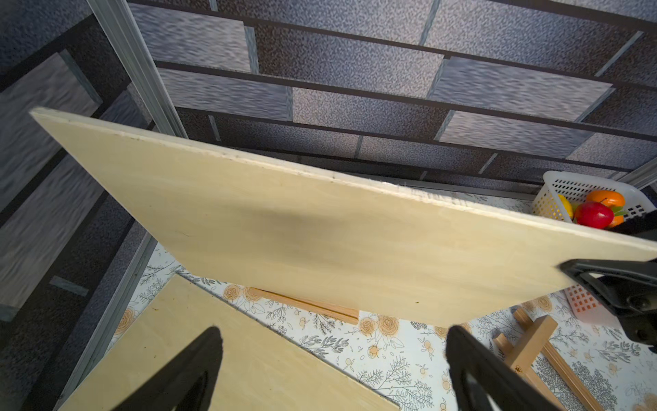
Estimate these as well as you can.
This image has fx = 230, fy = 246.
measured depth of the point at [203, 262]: 0.317 m.
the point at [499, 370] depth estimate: 0.066 m.
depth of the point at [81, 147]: 0.160 m.
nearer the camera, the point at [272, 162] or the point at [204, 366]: The point at [204, 366].
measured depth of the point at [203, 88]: 0.481 m.
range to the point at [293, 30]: 0.398 m.
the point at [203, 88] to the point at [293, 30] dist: 0.225 m.
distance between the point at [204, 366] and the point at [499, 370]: 0.098 m.
